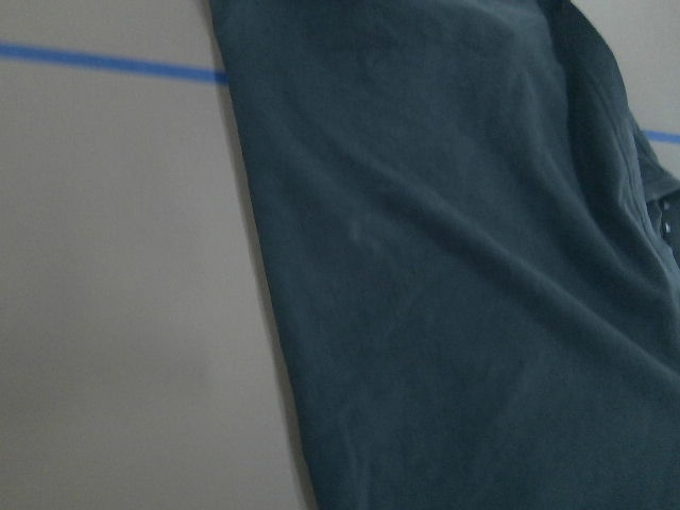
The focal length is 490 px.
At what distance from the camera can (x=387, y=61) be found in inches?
12.93

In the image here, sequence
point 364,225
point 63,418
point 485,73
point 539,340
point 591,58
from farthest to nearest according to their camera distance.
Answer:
point 591,58
point 485,73
point 539,340
point 364,225
point 63,418

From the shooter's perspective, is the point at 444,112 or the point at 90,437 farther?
the point at 444,112

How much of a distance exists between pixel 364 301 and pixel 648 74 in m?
0.349

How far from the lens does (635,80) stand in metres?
0.425

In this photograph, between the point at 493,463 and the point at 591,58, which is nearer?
the point at 493,463

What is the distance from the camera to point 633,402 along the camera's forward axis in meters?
0.334

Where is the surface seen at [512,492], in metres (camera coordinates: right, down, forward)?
(0.101, 0.138, 0.289)

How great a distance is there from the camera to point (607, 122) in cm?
37.1

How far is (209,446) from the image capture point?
0.802 feet

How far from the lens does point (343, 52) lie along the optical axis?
0.318 metres

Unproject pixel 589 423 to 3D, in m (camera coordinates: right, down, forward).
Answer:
(0.160, 0.107, 0.318)

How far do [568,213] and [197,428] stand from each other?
28.1 cm

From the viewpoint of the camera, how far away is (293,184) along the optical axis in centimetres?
28.8

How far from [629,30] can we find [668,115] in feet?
0.276

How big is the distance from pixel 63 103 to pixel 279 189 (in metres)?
0.122

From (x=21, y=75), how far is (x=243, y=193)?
5.06 inches

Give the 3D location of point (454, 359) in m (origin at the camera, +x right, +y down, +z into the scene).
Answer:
(0.068, 0.061, 0.297)

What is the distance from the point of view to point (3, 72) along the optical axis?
0.834 feet

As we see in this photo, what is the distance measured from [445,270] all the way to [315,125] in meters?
0.120

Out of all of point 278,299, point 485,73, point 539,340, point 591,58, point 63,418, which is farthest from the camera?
point 591,58

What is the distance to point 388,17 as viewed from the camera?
33.2 cm

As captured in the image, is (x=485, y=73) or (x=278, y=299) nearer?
(x=278, y=299)
